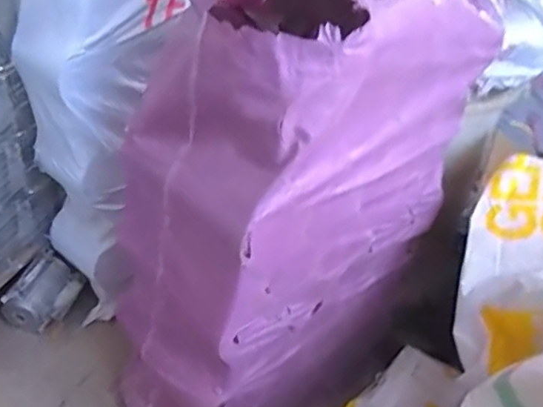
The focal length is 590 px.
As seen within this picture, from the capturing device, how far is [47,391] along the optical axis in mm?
1079

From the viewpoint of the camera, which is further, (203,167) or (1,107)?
(1,107)

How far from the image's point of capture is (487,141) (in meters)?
1.25

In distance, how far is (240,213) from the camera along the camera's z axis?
69.5 centimetres

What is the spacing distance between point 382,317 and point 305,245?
1.440ft

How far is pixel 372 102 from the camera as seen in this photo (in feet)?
2.24

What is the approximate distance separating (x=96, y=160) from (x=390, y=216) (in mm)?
501

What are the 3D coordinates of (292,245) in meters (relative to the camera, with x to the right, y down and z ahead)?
(0.025, 0.051, 0.741)

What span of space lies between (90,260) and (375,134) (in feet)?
2.15

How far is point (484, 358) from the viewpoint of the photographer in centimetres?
87.9

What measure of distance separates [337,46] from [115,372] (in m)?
0.81

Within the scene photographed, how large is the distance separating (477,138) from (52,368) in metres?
0.95

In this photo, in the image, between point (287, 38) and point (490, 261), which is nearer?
point (287, 38)

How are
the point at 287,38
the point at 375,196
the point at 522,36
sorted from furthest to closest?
the point at 522,36 → the point at 375,196 → the point at 287,38

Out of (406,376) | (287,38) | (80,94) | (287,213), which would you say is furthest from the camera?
(406,376)

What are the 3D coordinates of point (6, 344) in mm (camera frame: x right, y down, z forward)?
(-534, 285, 1135)

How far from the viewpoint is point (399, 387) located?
101.6 centimetres

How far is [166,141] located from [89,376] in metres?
0.59

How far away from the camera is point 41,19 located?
878 mm

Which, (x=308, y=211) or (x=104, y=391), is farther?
(x=104, y=391)

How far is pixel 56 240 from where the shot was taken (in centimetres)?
113.3

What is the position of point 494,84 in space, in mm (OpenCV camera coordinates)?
(429, -233, 1198)

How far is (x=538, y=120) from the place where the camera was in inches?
52.79
